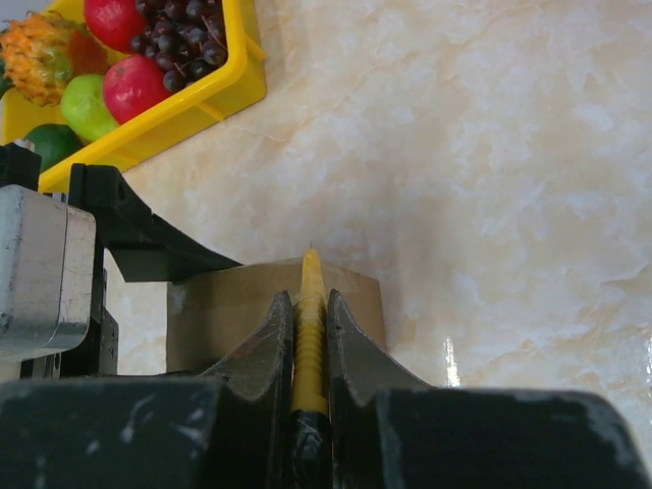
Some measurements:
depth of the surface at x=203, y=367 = 9.2 in
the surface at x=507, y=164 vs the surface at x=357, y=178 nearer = the surface at x=507, y=164
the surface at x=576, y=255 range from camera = 9.7 in
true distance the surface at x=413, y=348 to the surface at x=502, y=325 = 2.4 in
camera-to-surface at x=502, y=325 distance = 10.2 in
